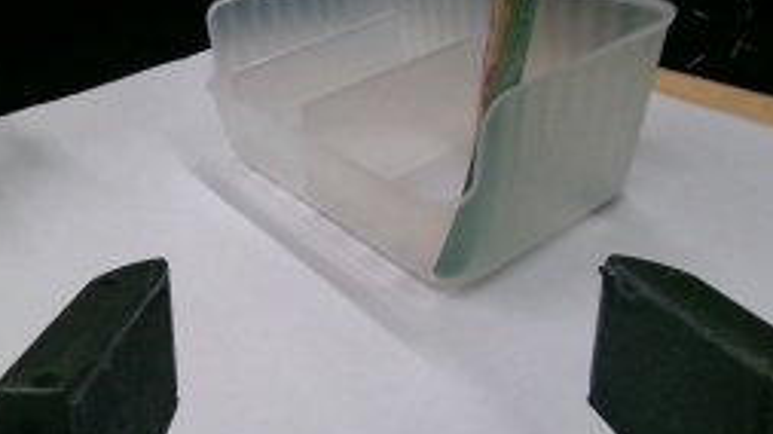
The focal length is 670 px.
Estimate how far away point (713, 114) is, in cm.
38.9
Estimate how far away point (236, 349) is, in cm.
28.4
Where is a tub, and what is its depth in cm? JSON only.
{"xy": [582, 102], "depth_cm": 26.6}
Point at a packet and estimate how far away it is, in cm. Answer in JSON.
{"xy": [499, 56], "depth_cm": 24.0}
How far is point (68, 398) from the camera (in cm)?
6.5
